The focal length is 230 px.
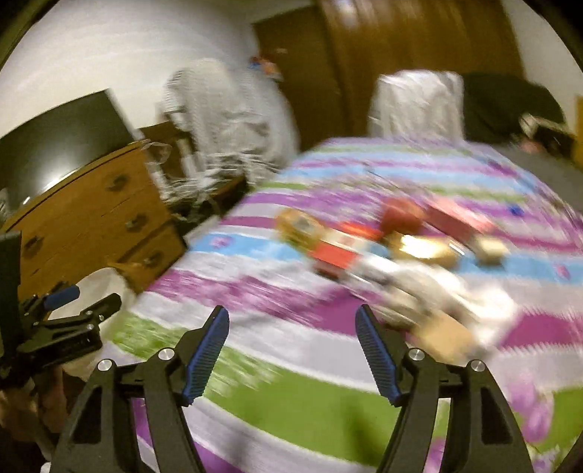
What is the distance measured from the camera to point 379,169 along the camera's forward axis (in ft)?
2.058

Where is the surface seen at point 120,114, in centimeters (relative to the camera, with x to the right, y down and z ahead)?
(-95.5, -70.5, 88.2)

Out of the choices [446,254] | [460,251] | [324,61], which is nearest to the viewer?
[446,254]

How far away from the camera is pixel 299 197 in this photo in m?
0.533

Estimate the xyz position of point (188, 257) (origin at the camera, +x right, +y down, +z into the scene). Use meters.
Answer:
(-0.188, 0.036, 0.387)

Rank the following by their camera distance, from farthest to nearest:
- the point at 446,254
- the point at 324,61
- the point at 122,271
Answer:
the point at 324,61
the point at 122,271
the point at 446,254

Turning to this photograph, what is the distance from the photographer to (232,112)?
51.73 inches

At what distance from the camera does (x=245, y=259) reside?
13.61 inches

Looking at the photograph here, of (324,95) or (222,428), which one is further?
(324,95)

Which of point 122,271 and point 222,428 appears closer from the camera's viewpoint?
point 222,428

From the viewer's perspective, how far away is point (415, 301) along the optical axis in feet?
0.548

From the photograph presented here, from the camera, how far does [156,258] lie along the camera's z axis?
89.1cm

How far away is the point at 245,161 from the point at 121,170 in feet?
2.434

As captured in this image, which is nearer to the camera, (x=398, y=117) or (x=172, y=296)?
(x=172, y=296)

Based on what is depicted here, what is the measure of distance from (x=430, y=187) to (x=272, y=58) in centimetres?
269.7

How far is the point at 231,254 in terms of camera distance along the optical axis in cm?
36.6

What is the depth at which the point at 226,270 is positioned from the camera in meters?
0.327

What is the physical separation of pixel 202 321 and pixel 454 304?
261 millimetres

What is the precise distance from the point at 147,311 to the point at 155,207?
0.768 m

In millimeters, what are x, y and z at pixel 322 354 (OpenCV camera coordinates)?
(28, 103, 182)

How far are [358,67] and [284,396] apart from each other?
2.225 metres

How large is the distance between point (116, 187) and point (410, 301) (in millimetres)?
993

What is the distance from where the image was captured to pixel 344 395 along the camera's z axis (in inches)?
5.61
